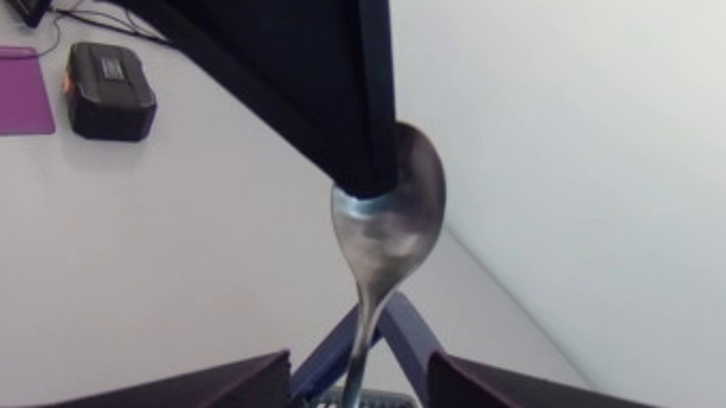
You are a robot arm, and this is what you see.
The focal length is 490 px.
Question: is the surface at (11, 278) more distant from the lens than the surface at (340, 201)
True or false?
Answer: true

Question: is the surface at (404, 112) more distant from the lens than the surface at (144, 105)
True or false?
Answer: true

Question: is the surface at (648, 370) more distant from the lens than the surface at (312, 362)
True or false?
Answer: true

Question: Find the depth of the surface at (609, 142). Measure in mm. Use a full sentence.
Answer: The camera is separated from the surface at (609, 142) by 618 mm.

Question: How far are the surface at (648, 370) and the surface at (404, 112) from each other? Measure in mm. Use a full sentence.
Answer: As the crow flies, the surface at (648, 370) to the surface at (404, 112) is 581 mm.

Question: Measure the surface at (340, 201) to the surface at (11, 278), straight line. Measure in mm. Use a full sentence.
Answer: As the crow flies, the surface at (340, 201) to the surface at (11, 278) is 352 mm.

